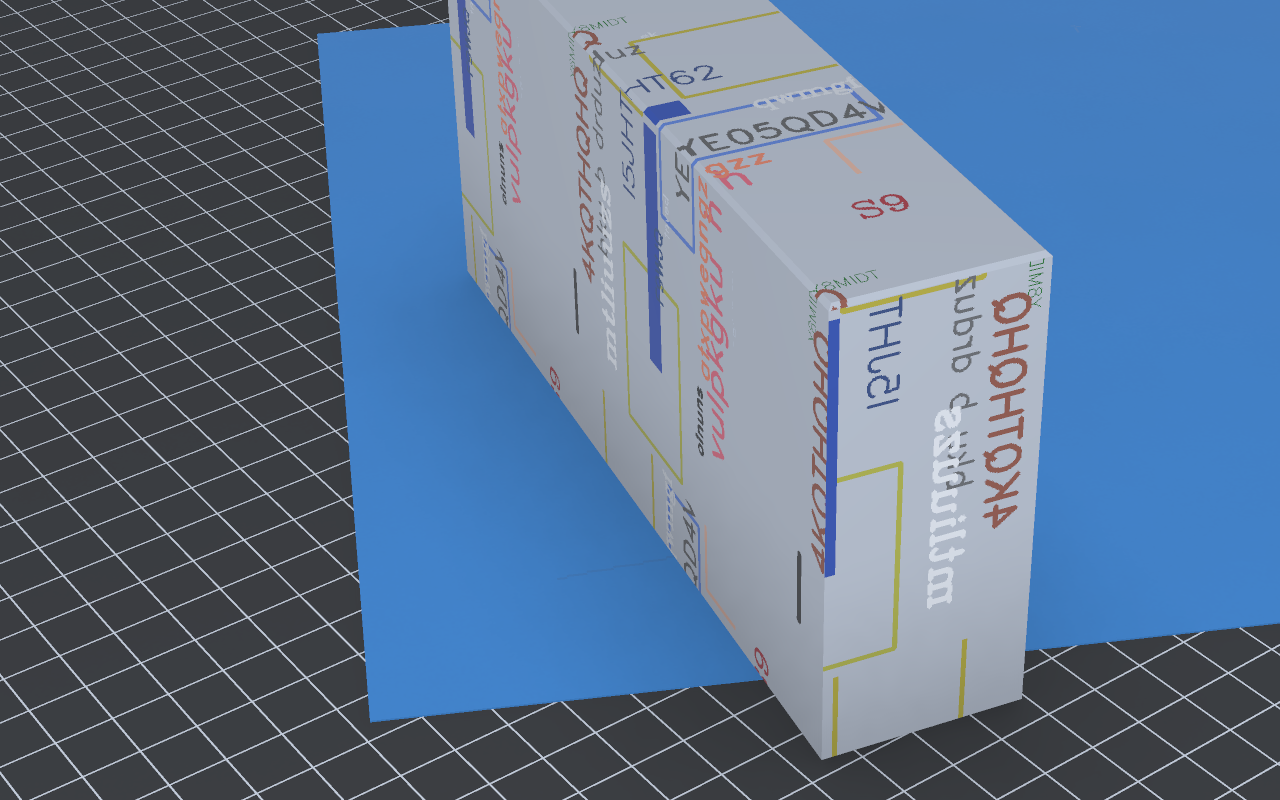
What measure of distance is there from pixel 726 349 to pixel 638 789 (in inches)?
2.78

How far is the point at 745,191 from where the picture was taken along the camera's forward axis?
395 millimetres

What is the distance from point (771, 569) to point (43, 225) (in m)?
0.224

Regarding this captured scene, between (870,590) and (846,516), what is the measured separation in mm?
16

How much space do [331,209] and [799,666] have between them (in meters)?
0.200

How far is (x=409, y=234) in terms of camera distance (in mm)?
559

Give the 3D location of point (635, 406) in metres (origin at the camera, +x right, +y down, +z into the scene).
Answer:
(-0.001, 0.001, 0.460)

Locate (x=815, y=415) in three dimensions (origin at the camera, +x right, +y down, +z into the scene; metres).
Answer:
(0.026, 0.002, 0.381)

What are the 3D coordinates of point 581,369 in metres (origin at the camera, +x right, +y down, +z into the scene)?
(-0.011, -0.006, 0.485)

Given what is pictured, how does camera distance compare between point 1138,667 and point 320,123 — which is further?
point 320,123

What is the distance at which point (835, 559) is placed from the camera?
39.2 centimetres

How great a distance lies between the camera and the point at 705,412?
426 mm

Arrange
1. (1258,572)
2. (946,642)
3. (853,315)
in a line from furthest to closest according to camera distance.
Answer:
(1258,572)
(946,642)
(853,315)

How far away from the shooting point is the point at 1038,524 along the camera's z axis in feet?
1.527

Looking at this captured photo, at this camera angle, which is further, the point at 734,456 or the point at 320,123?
the point at 320,123

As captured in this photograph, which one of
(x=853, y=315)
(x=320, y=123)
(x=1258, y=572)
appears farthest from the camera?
(x=320, y=123)

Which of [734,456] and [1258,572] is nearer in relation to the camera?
[734,456]

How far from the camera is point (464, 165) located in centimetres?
52.7

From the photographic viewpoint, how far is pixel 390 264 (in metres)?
0.548

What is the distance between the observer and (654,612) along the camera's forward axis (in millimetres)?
447

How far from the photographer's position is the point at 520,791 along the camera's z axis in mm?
411
